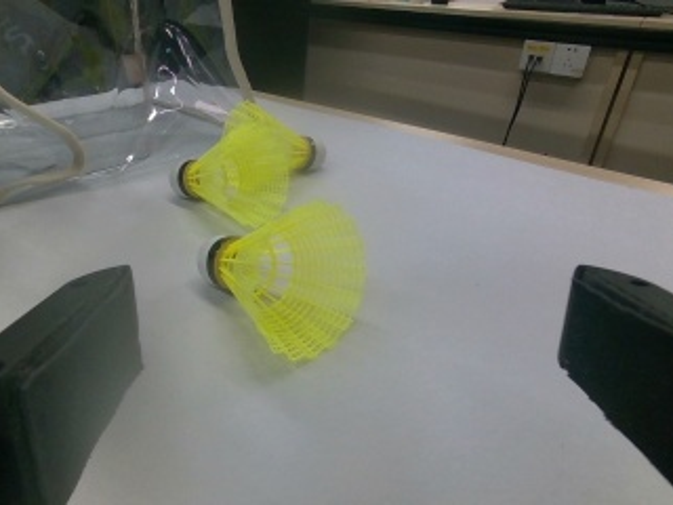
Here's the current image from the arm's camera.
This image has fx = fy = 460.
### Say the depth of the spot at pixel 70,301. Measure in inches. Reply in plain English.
In camera coordinates, the spot at pixel 70,301 has a depth of 2.7 inches.

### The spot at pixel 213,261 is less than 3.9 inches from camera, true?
No

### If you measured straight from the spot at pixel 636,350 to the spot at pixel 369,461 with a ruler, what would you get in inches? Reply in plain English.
The straight-line distance between the spot at pixel 636,350 and the spot at pixel 369,461 is 4.0 inches.

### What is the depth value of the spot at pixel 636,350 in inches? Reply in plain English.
The camera is separated from the spot at pixel 636,350 by 3.0 inches.

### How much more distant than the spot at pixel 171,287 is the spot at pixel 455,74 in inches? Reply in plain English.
The extra depth of the spot at pixel 455,74 over the spot at pixel 171,287 is 59.1 inches.

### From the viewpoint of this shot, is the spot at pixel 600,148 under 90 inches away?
Yes

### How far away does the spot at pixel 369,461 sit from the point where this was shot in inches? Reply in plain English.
The spot at pixel 369,461 appears at a camera distance of 6.1 inches.

